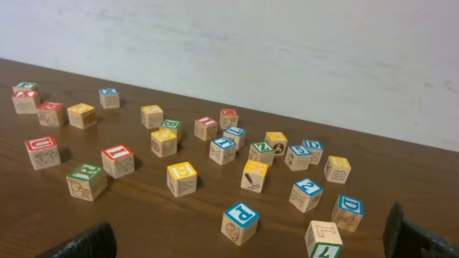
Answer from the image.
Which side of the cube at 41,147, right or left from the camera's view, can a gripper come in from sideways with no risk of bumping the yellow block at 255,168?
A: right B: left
B: left
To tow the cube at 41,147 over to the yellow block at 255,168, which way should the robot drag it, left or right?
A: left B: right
B: right
